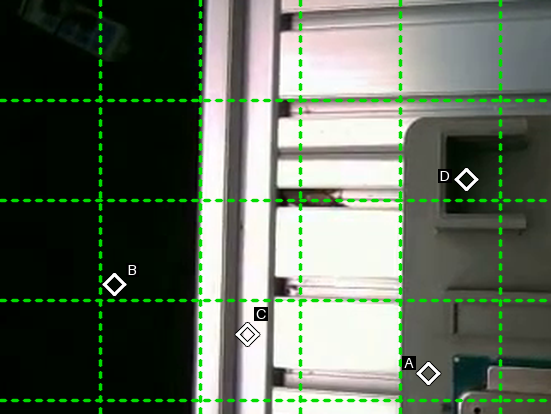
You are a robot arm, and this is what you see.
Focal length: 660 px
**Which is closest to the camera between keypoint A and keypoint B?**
keypoint A

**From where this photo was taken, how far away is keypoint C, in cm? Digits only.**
29.3

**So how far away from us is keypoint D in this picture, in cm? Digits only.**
26.1

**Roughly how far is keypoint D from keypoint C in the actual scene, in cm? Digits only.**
11.6

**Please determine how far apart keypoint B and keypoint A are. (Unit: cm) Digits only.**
96.3

